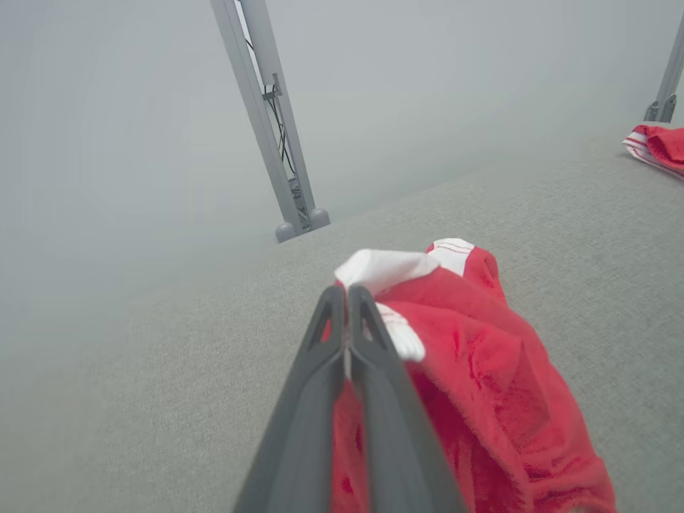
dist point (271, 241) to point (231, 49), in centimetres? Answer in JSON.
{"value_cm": 33.9}
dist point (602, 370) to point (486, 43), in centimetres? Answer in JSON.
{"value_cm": 66.9}
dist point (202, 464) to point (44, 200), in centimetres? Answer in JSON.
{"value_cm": 53.7}
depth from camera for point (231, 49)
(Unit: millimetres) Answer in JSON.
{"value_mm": 537}
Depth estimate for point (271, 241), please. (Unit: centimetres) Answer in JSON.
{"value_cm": 72.8}
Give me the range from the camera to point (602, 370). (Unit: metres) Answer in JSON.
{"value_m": 0.223}
